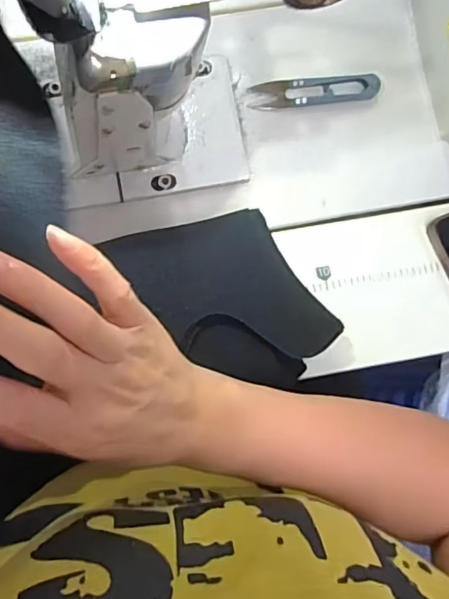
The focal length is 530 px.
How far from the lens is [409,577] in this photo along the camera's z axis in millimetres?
252

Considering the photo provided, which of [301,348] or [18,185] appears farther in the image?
[301,348]

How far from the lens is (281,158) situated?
1.369 feet

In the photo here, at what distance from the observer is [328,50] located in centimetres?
42.7

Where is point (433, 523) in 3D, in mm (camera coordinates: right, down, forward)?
(117, 127, 335)

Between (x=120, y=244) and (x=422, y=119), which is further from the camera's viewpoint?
(x=422, y=119)

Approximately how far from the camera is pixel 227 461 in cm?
29.3

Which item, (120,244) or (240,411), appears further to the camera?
(120,244)

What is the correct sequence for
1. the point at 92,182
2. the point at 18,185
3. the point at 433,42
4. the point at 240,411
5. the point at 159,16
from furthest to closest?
the point at 433,42
the point at 92,182
the point at 240,411
the point at 18,185
the point at 159,16

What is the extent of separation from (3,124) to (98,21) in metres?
0.070

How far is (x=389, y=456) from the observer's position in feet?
1.091

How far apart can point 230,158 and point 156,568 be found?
28.4 cm

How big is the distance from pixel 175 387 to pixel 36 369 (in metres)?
0.088

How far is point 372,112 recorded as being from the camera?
0.436m

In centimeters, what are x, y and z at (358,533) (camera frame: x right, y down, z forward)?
(5.8, 10.5, 26.1)

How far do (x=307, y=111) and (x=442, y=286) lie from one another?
17.2cm

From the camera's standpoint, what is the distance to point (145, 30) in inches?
8.84

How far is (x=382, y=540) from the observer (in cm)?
26.7

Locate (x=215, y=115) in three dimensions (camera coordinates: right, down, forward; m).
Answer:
(-0.009, -0.144, 0.403)

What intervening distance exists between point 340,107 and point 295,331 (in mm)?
185

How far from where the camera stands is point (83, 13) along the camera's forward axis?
0.199 meters

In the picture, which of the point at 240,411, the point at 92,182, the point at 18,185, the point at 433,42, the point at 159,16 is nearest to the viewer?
the point at 159,16

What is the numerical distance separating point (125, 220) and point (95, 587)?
0.799ft
